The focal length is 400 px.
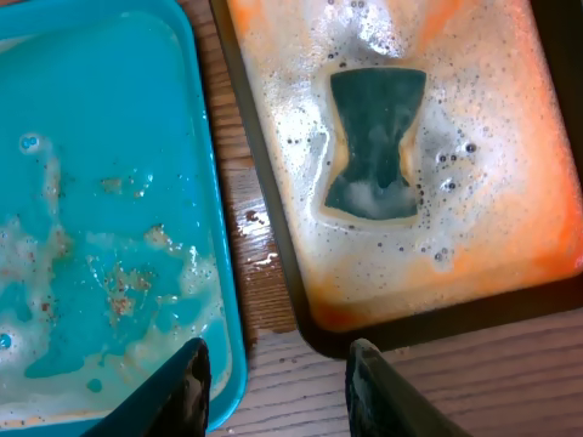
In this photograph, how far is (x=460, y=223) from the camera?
0.808 feet

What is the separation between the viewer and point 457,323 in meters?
0.246

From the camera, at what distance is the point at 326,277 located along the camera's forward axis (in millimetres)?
255

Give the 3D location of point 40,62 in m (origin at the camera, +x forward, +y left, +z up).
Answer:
(0.267, 0.176, 0.110)

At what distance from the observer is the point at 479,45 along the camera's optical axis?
0.240m

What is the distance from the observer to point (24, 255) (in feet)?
0.899

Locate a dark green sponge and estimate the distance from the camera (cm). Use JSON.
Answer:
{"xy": [378, 143], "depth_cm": 23.3}

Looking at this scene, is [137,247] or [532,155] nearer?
[532,155]

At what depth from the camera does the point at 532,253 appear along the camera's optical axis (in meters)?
0.244

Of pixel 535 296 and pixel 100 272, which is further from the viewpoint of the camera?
pixel 100 272

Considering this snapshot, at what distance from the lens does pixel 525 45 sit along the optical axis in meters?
0.238

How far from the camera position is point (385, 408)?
67 millimetres

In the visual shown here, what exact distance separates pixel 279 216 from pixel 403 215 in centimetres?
7.8

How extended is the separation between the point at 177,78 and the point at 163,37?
3.0 cm

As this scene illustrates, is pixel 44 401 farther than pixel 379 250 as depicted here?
Yes

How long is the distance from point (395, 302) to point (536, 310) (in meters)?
0.082

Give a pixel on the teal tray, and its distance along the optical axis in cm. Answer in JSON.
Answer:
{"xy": [50, 208], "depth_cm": 27.1}

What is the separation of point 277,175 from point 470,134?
12.1cm

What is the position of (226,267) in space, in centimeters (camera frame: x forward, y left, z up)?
(25.2, 4.2, -3.2)
